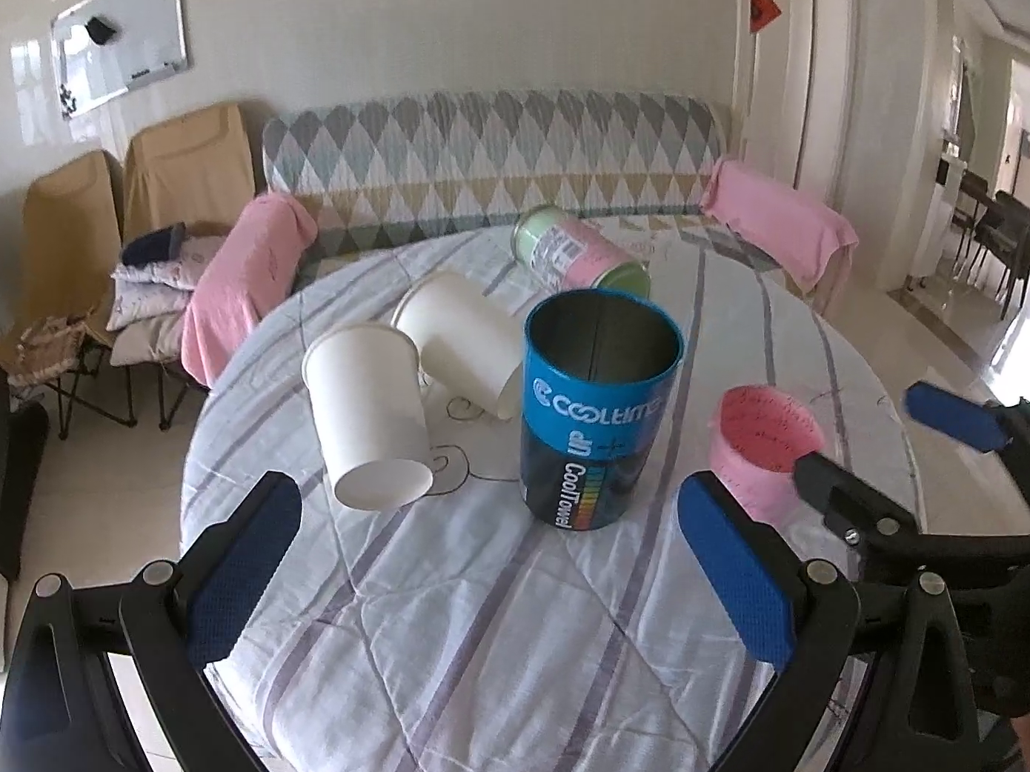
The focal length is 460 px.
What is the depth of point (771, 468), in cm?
20.2
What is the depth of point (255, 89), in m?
1.16
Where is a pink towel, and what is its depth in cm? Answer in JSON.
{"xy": [247, 278], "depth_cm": 79.3}
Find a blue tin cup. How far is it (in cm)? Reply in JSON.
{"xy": [601, 352], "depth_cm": 22.2}
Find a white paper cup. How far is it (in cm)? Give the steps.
Pixel: (362, 368)
Edge pixels: (316, 424), (422, 409)
Span in the image = sqrt((422 - 316)^2 + (424 - 409)^2) = 107 px
Actual span ≈ 5.7 cm
Distance from the camera = focal length * actual span / span in the image = 460 * 5.7 / 107 = 24.5 cm
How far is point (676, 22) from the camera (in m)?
1.30
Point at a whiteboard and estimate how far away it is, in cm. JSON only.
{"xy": [148, 51], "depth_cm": 95.1}
